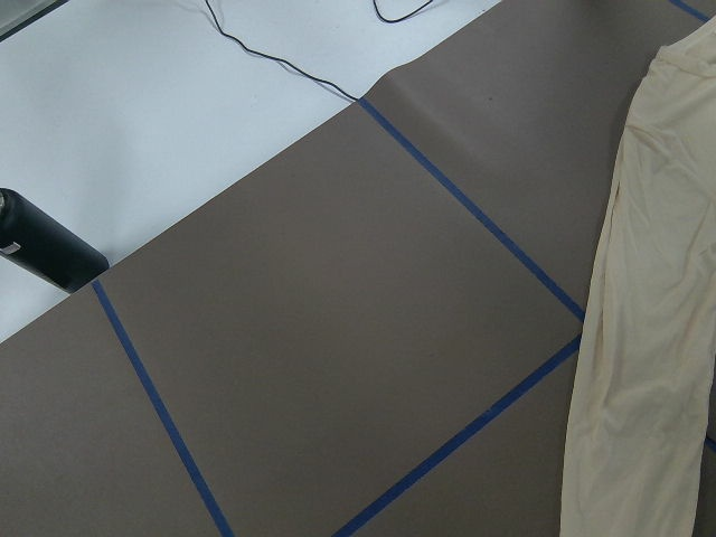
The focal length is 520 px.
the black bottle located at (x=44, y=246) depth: 0.635 metres.
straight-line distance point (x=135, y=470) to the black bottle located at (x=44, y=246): 0.301 metres.
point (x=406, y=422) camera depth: 0.507 metres.
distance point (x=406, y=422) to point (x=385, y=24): 0.667 metres.
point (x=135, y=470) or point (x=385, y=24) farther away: Point (x=385, y=24).
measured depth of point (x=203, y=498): 0.506 metres.
